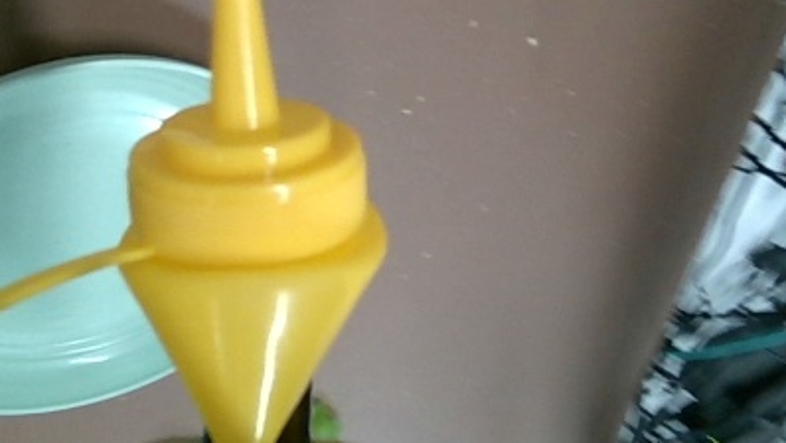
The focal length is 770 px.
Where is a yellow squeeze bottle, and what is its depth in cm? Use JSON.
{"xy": [257, 218], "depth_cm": 10.5}
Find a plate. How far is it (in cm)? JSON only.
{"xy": [6, 186], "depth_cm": 30.4}
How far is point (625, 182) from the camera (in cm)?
55.9
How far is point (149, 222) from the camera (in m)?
0.11
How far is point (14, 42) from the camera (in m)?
0.28
